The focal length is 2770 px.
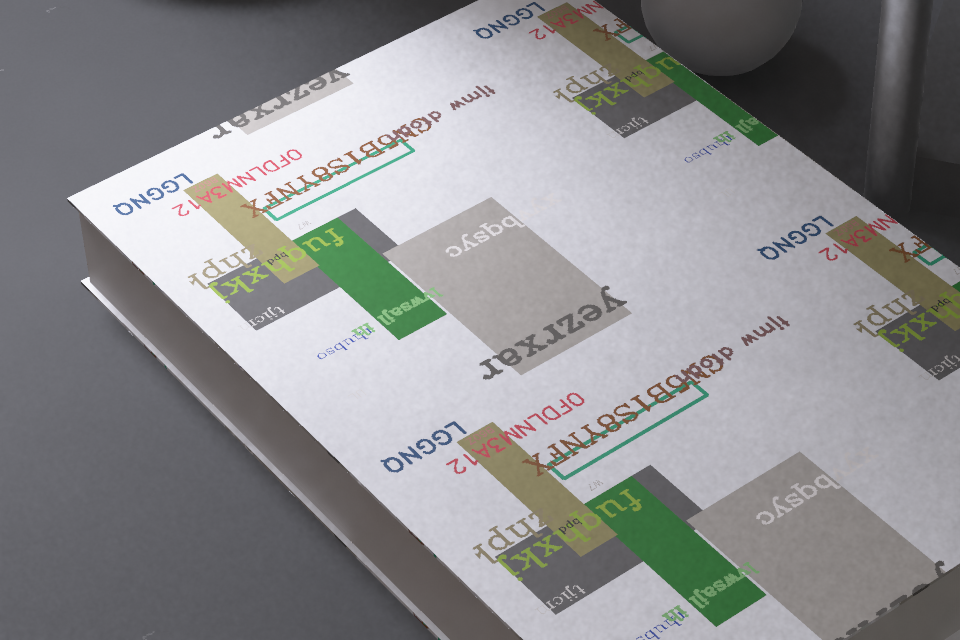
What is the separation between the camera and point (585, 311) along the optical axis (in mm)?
634

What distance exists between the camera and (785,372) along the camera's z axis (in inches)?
24.33

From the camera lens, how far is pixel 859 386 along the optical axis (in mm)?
614

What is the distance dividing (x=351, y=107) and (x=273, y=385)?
99 mm

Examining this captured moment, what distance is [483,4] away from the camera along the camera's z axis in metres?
0.720

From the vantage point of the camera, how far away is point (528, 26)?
2.339 ft

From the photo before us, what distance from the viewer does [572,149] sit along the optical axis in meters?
0.676

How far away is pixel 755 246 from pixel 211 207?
0.130 metres

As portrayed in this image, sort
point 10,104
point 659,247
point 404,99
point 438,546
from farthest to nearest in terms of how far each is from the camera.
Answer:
point 10,104
point 404,99
point 659,247
point 438,546

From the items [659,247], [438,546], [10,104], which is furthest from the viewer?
[10,104]

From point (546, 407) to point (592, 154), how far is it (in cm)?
8.8

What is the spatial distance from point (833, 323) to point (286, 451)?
0.128 m

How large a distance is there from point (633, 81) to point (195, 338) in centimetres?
13.3

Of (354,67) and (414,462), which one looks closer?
(414,462)

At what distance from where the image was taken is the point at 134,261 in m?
0.650

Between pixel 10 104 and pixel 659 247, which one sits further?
pixel 10 104

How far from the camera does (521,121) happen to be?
0.685 meters

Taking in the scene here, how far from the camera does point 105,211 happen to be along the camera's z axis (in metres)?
0.664

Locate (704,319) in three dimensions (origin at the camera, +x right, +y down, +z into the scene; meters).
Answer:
(0.051, 0.000, 0.631)

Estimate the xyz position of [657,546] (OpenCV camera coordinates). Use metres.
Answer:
(0.037, 0.047, 0.581)

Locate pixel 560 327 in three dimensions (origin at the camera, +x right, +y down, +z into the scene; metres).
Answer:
(0.018, 0.002, 0.630)

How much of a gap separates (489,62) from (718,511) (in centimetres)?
16.3

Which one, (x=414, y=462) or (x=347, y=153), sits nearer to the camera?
(x=414, y=462)
